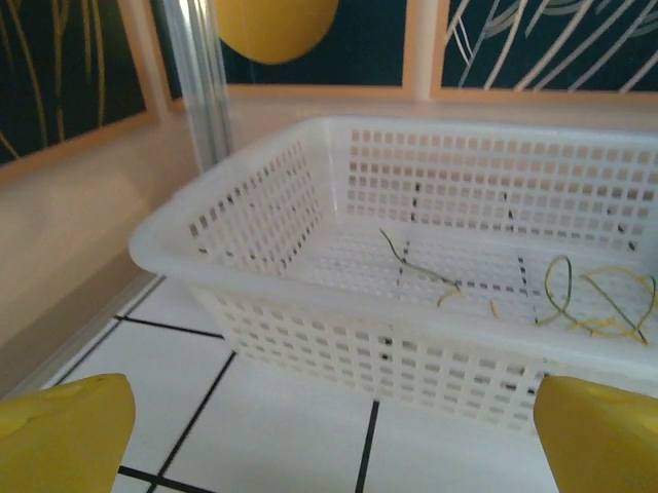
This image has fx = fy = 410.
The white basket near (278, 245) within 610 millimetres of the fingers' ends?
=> yep
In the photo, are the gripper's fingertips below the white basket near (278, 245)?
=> yep
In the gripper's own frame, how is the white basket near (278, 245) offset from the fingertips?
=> left by 43 millimetres / down by 75 millimetres / forward by 233 millimetres
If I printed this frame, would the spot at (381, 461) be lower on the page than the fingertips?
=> yep
